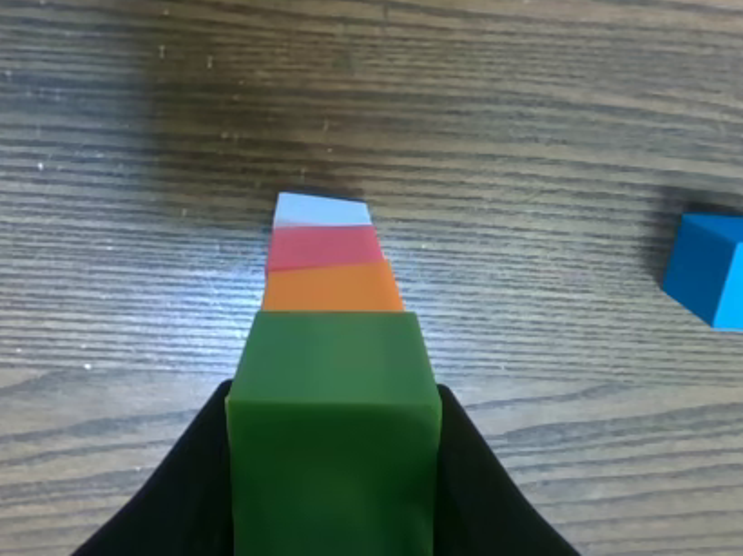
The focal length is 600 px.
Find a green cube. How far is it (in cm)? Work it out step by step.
Pixel: (336, 404)
Endpoints: (229, 433), (439, 433)
Size in the image = 439 − 229 = 210 px
Physical size ≈ 2.7 cm
Distance from the camera = focal length × physical size ÷ size in the image = 600 × 2.7 ÷ 210 = 7.7 cm
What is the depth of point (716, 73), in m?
0.167
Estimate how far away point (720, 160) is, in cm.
17.5
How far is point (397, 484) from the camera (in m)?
0.078
